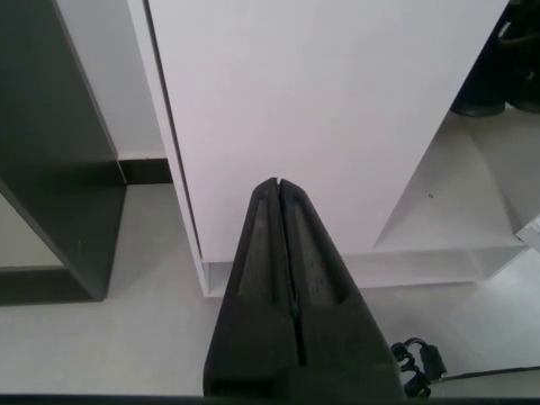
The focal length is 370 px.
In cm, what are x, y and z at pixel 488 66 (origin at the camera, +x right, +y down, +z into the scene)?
(22.6, -14.0, 39.3)

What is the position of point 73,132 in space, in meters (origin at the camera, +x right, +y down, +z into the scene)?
(-0.260, -0.093, 0.475)

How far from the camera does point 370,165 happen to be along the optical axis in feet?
1.167

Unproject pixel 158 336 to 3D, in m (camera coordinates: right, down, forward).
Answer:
(-0.165, 0.199, 0.533)

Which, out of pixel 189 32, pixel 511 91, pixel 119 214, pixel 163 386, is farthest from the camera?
pixel 119 214

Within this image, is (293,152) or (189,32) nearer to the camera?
(189,32)

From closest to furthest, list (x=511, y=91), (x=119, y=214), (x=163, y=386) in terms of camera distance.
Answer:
(x=511, y=91) < (x=163, y=386) < (x=119, y=214)

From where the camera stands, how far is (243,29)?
0.771ft

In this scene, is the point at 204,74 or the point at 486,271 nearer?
the point at 204,74

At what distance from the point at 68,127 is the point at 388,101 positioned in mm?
390

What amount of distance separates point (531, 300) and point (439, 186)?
252mm

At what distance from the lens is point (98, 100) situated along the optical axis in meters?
0.550

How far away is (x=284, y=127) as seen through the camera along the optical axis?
0.305 metres

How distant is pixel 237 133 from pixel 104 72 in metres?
0.323

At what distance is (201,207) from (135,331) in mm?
276

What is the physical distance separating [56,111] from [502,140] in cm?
60.5

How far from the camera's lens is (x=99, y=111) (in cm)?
56.4

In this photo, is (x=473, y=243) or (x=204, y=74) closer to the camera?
(x=204, y=74)

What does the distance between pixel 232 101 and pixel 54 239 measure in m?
0.286

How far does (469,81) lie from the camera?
378mm

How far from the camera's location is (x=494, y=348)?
1.847 feet

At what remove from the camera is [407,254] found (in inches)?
24.03

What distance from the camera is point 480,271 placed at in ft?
1.958
